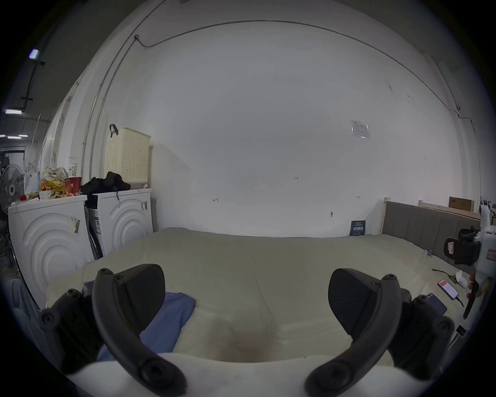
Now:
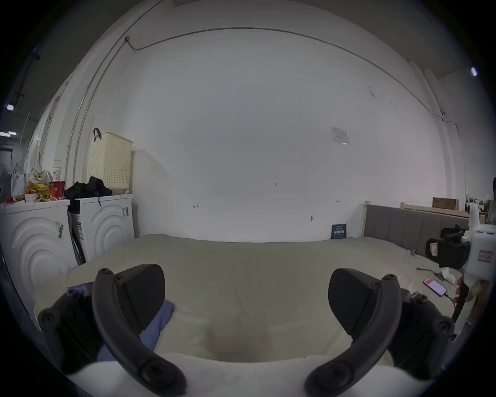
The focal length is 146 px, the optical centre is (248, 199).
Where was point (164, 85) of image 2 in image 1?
[179, 80]
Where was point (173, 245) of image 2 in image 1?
[192, 239]
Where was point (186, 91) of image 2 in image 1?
[203, 85]
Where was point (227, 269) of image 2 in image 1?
[248, 264]
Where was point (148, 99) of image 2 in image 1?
[164, 94]
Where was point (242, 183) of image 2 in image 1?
[262, 177]
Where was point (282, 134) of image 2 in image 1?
[302, 127]
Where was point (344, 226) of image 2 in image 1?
[363, 222]
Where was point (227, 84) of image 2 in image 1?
[244, 77]
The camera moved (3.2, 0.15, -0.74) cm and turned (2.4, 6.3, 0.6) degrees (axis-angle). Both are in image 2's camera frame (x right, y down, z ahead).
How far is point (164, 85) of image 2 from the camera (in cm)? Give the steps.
In image 1: (179, 80)
Lens distortion: too large to triangulate
Depth ≈ 107.7 cm
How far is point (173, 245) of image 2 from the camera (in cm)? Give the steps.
In image 1: (192, 239)
Lens distortion: too large to triangulate
Depth ≈ 89.8 cm
